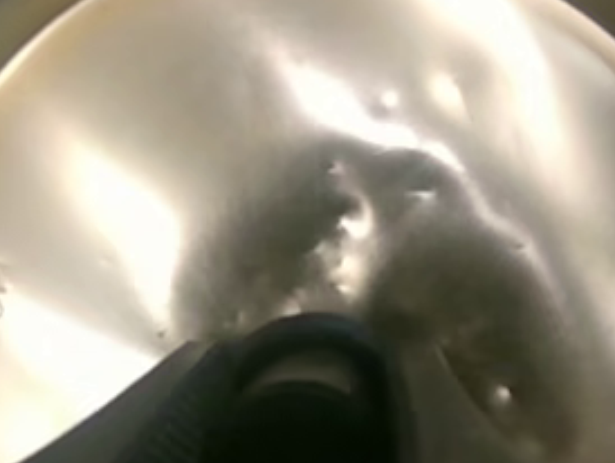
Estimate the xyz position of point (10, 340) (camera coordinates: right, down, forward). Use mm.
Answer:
(-51, 18, 159)

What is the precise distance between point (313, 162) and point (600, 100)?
0.050m

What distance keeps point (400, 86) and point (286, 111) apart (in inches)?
0.78

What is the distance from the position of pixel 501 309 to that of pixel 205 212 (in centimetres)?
5.3

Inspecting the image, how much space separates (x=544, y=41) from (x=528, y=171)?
0.073 feet

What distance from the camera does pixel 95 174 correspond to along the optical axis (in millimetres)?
154

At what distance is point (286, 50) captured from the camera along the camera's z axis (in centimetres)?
14.8

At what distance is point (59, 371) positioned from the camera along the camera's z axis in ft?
0.516

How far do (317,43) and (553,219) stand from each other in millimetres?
50

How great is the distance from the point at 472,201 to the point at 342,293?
2.7cm

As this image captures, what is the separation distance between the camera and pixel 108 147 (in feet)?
0.503

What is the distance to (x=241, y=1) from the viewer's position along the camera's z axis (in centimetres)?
14.8

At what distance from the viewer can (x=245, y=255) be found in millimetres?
151

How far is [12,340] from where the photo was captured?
159mm

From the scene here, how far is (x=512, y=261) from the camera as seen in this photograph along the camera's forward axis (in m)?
0.145

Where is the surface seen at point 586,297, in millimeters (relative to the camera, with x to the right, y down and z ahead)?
(47, 11, 144)

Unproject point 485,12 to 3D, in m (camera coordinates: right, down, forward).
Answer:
(0.030, -0.037, 0.143)

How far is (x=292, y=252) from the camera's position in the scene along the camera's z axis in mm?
150
